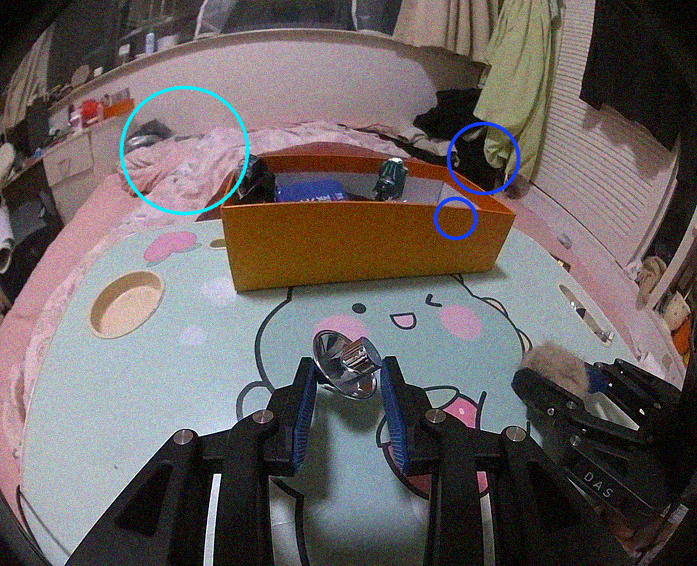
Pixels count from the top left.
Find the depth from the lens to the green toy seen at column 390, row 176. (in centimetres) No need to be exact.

25 centimetres.

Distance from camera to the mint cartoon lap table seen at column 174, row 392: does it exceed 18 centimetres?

No.

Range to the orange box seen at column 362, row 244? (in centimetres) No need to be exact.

18 centimetres.

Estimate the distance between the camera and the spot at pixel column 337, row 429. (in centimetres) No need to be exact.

12 centimetres.

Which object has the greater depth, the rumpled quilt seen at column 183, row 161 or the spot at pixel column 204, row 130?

The spot at pixel column 204, row 130.

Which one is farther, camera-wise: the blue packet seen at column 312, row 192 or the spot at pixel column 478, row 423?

The blue packet seen at column 312, row 192.

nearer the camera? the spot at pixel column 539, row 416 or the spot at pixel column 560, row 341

The spot at pixel column 539, row 416.

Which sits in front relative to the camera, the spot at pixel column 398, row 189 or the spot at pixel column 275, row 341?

The spot at pixel column 275, row 341.

